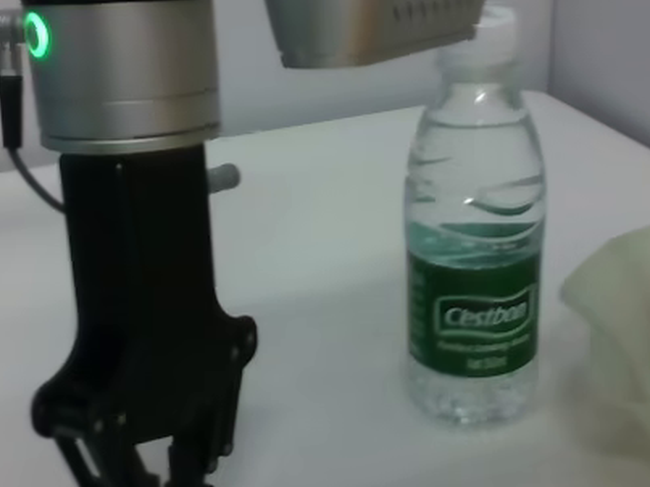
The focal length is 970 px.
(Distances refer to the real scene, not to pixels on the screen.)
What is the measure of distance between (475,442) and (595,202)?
0.901 ft

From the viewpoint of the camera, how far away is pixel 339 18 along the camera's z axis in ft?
0.874

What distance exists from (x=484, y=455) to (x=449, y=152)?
0.132 meters

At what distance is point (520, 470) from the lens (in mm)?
409

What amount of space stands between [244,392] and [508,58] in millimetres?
204

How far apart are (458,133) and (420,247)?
0.051 m

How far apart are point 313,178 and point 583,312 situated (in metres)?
0.334

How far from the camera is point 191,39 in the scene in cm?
28.9

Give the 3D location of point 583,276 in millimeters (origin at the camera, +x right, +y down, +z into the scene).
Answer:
(115, 15, 438)

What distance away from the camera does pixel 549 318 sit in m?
0.519

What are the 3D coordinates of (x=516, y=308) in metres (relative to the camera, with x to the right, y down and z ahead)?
(0.080, 0.027, 0.409)

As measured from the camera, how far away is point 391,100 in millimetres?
873

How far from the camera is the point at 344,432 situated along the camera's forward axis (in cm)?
43.9

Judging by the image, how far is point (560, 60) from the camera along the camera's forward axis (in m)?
0.884

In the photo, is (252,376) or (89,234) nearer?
(89,234)

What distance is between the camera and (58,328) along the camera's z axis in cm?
54.3

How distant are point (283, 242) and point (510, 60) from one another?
0.274 m

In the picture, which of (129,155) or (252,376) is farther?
(252,376)

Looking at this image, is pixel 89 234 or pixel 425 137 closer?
pixel 89 234

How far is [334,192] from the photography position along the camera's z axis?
69.5cm

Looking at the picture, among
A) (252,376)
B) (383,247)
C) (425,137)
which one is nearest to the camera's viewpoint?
(425,137)

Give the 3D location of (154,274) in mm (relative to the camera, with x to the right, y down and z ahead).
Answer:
(-53, 10, 300)

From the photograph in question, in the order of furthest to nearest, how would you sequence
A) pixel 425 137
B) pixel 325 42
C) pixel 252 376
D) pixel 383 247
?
pixel 383 247
pixel 252 376
pixel 425 137
pixel 325 42
